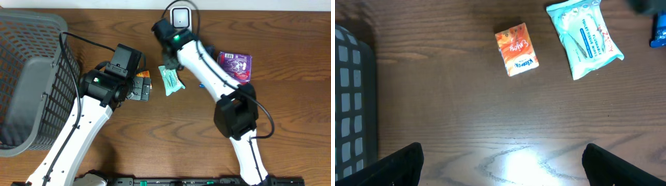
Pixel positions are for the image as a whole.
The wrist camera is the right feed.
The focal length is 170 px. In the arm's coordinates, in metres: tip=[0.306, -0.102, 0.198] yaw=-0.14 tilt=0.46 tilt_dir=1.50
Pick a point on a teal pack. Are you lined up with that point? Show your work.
Teal pack: at (587, 40)
Where the gripper would land: (505, 112)
Error right in the image ≈ 0.139 m
Error up in the image ≈ 0.126 m
Image right, in the arm's axes = (cos(yaw), sin(yaw)) = (cos(-0.14), sin(-0.14)) = (0.990, -0.140)
Image up, in the arm's axes = (-sin(yaw), cos(yaw)) = (0.140, 0.990)
Move = error right × image right + error up × image up = 0.139 × (0.990, -0.140) + 0.126 × (0.140, 0.990) = (0.155, 0.105) m
New position = tip + move = (0.306, -0.102) + (0.155, 0.105) = (0.461, 0.003) m
Length of the move = √(0.155² + 0.105²) = 0.187 m
Lined up (within 0.02 m)? 0.187 ≥ 0.02, so no
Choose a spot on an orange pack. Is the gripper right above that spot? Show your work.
Orange pack: at (516, 49)
Where the gripper would land: (505, 112)
Error right in the image ≈ 0.017 m
Error up in the image ≈ 0.106 m
Image right, in the arm's axes = (cos(yaw), sin(yaw)) = (cos(-0.14), sin(-0.14)) = (0.990, -0.140)
Image up, in the arm's axes = (-sin(yaw), cos(yaw)) = (0.140, 0.990)
Move = error right × image right + error up × image up = 0.017 × (0.990, -0.140) + 0.106 × (0.140, 0.990) = (0.032, 0.103) m
New position = tip + move = (0.306, -0.102) + (0.032, 0.103) = (0.338, 0.001) m
Length of the move = √(0.032² + 0.103²) = 0.108 m
Lined up (within 0.02 m)? 0.108 ≥ 0.02, so no
